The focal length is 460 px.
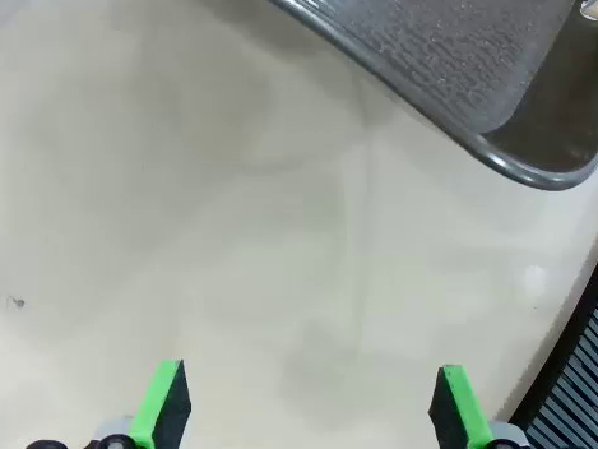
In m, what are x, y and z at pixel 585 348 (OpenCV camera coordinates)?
(0.199, 0.084, 0.267)

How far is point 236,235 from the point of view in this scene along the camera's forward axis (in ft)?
0.892

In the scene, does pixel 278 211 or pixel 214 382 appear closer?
pixel 214 382

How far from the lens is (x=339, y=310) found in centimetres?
27.2

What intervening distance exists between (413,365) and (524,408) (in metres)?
0.088

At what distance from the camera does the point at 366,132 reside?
29.8 centimetres

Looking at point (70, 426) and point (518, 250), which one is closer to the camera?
point (70, 426)

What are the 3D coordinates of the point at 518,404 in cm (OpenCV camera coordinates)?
(15.2, 12.3, 27.5)

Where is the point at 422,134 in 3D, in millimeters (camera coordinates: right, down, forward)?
(84, -62, 304)

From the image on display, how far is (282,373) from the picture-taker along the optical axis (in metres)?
0.259

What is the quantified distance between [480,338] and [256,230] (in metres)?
0.161

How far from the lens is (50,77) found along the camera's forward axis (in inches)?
10.82

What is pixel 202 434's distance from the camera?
0.245 m

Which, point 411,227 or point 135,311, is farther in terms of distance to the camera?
point 411,227

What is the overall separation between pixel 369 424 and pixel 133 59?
28.2 centimetres

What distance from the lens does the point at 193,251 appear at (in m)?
0.266

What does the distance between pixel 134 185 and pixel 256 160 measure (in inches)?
3.05

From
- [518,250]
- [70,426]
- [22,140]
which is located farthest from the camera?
[518,250]

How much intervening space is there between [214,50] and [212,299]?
0.542ft

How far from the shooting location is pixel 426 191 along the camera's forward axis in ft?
0.969

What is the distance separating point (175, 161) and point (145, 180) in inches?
0.85

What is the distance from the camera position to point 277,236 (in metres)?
0.275

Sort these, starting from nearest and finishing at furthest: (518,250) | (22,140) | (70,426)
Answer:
(70,426) < (22,140) < (518,250)
